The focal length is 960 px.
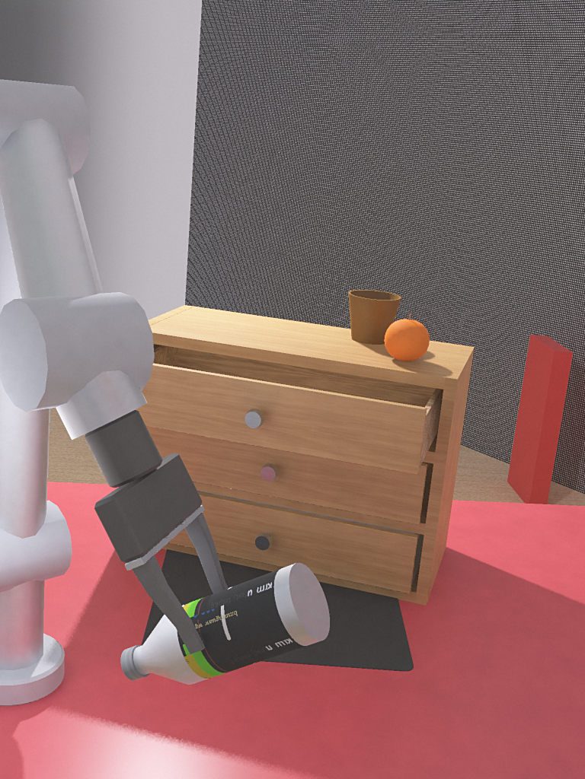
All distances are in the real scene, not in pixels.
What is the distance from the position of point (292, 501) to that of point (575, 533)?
2.028 ft

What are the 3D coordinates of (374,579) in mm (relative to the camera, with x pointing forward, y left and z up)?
(1492, -127, -294)

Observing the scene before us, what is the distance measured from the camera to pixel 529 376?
4.332 m

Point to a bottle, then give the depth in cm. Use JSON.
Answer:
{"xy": [237, 627], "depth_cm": 82.4}

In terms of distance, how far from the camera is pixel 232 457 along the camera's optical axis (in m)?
1.510

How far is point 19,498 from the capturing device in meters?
1.108

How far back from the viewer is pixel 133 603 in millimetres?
1419

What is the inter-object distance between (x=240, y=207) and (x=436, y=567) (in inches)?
194.21

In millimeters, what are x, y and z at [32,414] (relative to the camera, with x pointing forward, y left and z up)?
(1084, 292, -29)

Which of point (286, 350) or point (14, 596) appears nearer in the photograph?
point (14, 596)

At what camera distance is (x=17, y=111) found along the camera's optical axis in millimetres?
962

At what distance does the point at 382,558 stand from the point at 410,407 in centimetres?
29.4

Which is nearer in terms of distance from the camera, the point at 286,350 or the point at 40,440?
the point at 40,440

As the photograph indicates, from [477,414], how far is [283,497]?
11.660 feet

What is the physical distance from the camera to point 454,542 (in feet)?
5.670

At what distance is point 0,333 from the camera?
838mm

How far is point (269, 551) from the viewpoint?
1.532 metres

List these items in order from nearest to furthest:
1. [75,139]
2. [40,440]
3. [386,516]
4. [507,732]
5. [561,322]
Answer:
[75,139] → [40,440] → [507,732] → [386,516] → [561,322]
